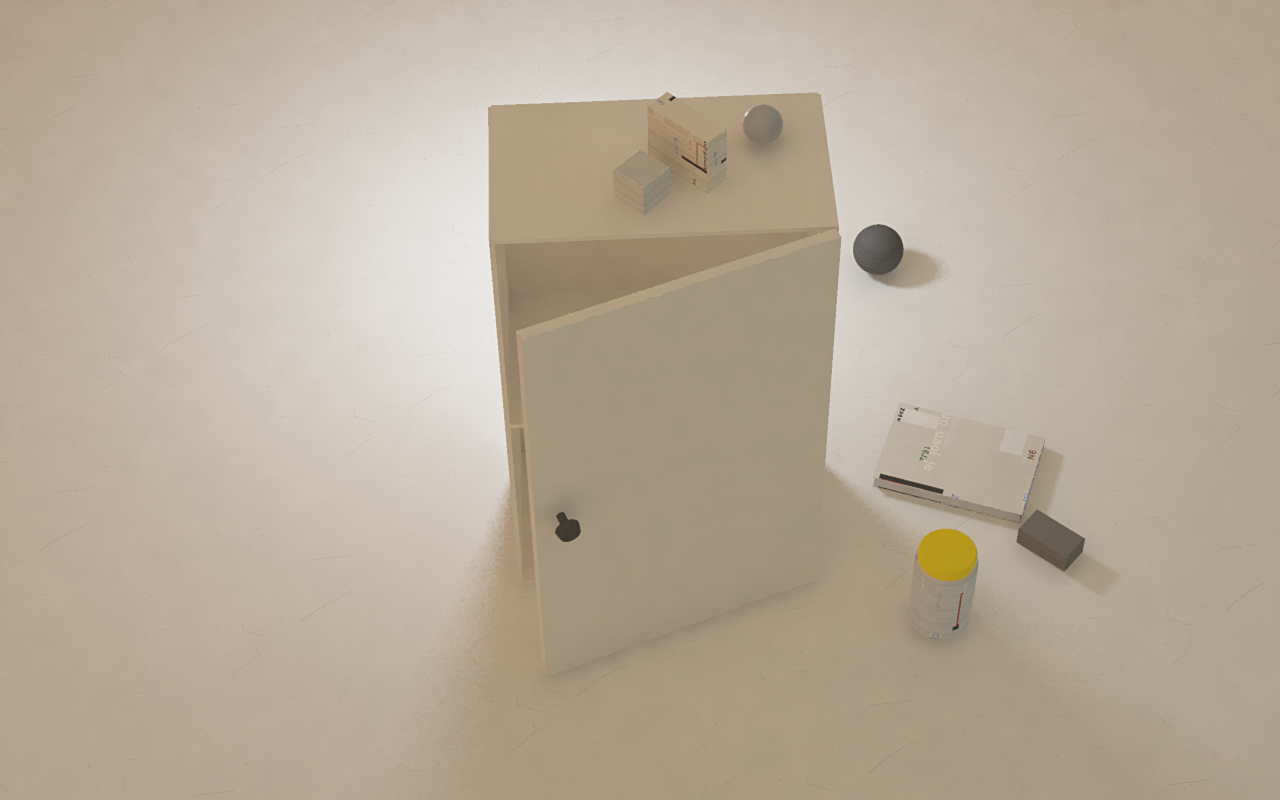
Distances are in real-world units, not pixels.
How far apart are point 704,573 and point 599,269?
368mm

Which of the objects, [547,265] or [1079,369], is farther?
[1079,369]

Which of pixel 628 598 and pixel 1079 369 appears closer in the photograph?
pixel 628 598

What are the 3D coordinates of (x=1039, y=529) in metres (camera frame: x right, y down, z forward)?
(0.477, 0.154, 2.871)

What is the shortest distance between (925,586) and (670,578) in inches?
11.42

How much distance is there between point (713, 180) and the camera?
2.456m

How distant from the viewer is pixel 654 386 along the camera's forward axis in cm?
247.0

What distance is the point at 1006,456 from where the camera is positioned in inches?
116.48

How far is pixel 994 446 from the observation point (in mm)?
2969

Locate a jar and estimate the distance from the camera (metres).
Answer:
(943,584), 2.719 metres

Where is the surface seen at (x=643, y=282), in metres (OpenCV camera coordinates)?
(0.004, -0.135, 2.764)

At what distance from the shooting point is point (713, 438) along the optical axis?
8.447 feet

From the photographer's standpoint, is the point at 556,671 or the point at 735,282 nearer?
the point at 735,282

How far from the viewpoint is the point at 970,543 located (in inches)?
107.60

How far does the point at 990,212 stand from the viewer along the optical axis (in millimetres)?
3259

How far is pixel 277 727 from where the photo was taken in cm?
273.7

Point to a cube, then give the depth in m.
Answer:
(641, 182), 2.415 m

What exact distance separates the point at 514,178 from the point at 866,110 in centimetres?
103.4

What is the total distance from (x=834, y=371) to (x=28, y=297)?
3.498ft
